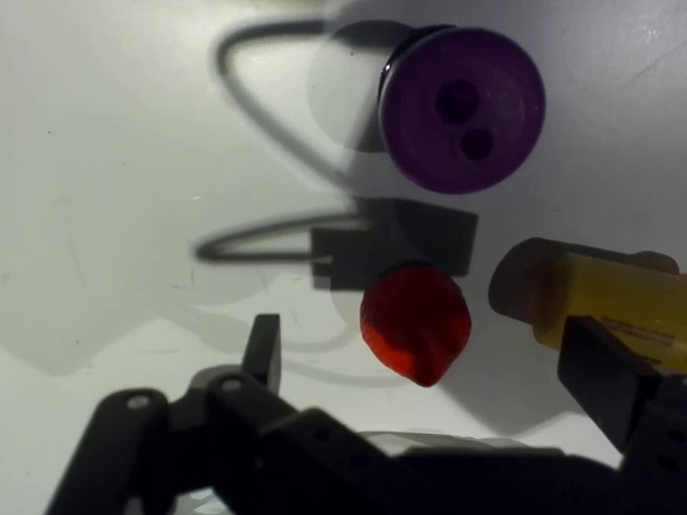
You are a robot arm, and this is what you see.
Quick one: depth of the spot at (94, 319)?
A) 243 cm
B) 114 cm
C) 53 cm
D) 25 cm
Answer: D
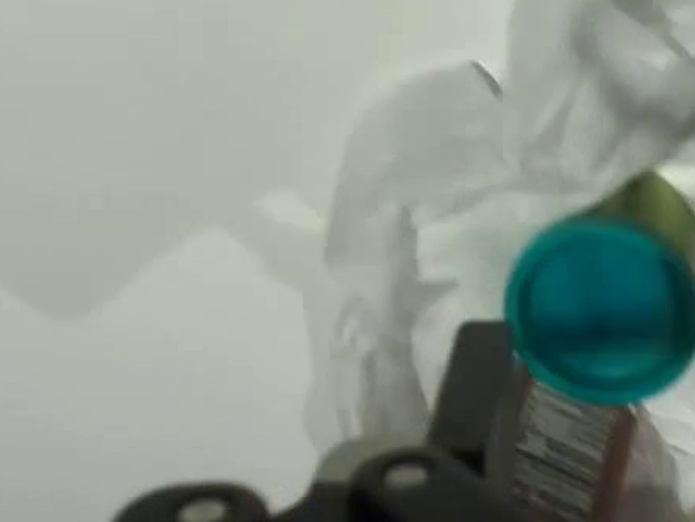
Quick one: depth of the spot at (519, 260)?
A) 54 cm
B) 29 cm
Answer: B
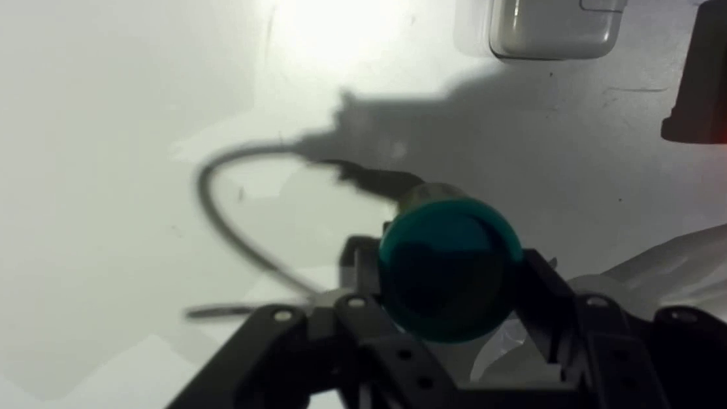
Quick one: depth of the spot at (348, 47)?
A) 5 cm
B) 44 cm
C) 22 cm
D) 11 cm
Answer: C
